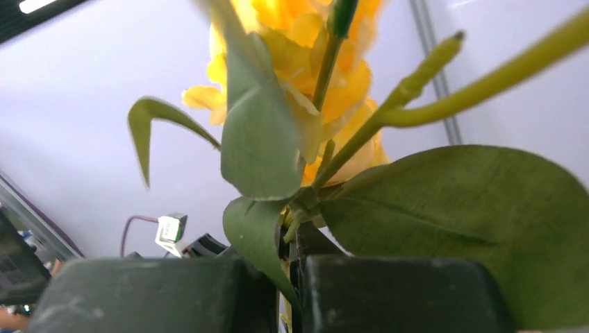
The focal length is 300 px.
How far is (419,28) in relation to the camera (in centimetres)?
76.2

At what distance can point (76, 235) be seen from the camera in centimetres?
69.9

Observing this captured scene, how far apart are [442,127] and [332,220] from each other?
91.4 centimetres

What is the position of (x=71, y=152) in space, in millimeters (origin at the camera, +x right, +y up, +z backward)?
(-477, 40, -648)

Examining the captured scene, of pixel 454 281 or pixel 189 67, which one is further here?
pixel 189 67

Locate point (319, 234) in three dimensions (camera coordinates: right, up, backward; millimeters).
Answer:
(9, -21, -98)

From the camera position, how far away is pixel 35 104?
0.61 m

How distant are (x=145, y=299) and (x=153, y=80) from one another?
70.5cm

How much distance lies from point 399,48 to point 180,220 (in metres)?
0.67

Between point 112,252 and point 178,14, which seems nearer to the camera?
point 178,14

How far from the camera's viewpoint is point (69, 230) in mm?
691

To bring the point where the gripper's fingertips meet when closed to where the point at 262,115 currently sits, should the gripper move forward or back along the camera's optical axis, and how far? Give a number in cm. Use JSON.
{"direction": "back", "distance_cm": 6.8}

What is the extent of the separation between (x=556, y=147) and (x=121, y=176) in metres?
0.96

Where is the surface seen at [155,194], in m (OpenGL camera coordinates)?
(-0.325, -0.058, -0.717)

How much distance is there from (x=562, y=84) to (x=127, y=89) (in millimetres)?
865

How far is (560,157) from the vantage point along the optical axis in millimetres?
642

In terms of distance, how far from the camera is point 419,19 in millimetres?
750

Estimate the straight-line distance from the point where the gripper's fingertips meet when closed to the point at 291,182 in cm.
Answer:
6.7

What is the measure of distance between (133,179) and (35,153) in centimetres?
19.8

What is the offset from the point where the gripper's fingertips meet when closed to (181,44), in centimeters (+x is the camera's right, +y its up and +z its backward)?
(-23.0, 28.6, -48.7)

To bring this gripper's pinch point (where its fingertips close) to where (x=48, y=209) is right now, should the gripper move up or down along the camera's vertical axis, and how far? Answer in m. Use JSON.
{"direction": "down", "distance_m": 0.070}

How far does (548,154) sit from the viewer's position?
661 millimetres

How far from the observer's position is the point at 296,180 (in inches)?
3.33

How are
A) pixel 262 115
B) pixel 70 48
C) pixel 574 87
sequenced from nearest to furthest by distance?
pixel 262 115, pixel 574 87, pixel 70 48

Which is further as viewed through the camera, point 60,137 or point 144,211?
point 144,211

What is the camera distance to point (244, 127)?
0.08 m

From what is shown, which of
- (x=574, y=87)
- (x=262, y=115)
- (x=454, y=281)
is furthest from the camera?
(x=574, y=87)
